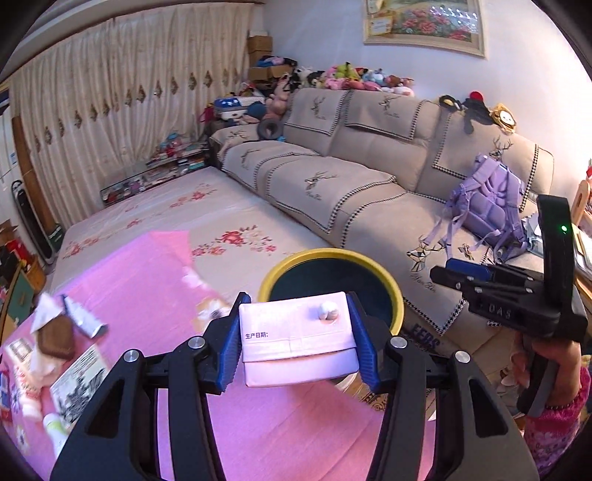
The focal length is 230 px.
Comparing the yellow-rimmed bin @ (333, 252) and the pink carton @ (296, 333), the more distant object is the yellow-rimmed bin.
The beige sofa @ (352, 192) sits 103 cm from the camera.
Compared with the pink flowered tablecloth @ (155, 281), point (448, 91) is farther from the lens by 67 cm.
The distance from the camera to point (195, 134) is 229 cm.
The distance between the lens and point (164, 118) is 197 cm.
